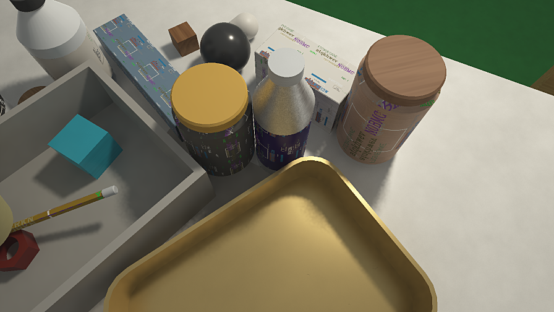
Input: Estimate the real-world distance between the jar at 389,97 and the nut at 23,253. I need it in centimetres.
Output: 39.5
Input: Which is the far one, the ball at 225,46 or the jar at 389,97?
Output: ball
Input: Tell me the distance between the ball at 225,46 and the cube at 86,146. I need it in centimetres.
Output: 19.8
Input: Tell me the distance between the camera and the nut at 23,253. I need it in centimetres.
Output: 36.4
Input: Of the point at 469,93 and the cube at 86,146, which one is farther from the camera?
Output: point at 469,93
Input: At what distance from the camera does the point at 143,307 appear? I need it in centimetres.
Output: 36.3
